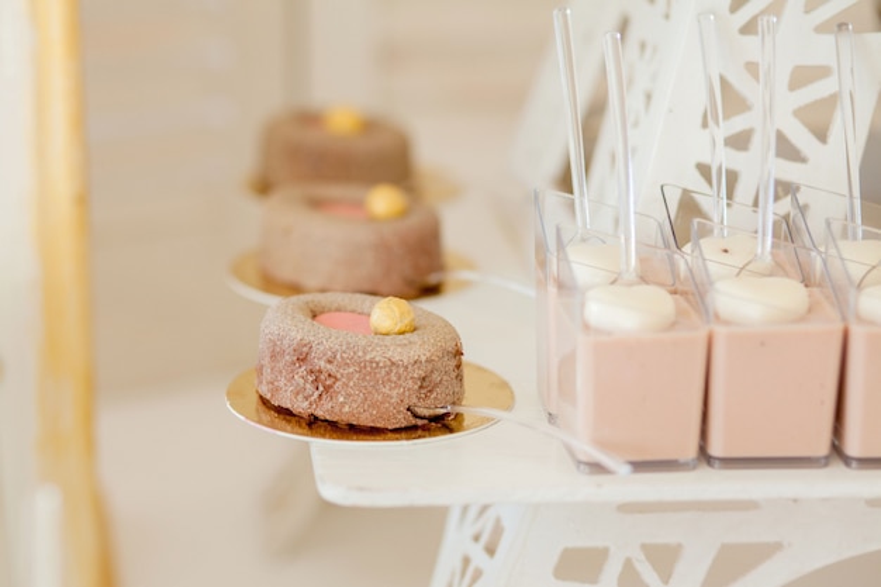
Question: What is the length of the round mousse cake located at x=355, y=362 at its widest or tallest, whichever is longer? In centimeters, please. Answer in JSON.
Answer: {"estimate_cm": 6.9}

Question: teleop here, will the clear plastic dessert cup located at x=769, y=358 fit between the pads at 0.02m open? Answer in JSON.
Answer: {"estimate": false}

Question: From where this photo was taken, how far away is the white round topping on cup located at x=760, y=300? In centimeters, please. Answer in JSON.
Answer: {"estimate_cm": 61.8}

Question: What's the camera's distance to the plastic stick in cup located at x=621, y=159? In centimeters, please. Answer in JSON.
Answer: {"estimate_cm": 63.8}

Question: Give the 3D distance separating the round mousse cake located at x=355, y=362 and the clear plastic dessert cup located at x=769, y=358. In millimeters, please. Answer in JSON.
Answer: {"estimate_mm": 137}

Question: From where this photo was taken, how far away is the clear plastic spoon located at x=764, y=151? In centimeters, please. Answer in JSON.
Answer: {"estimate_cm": 65.3}

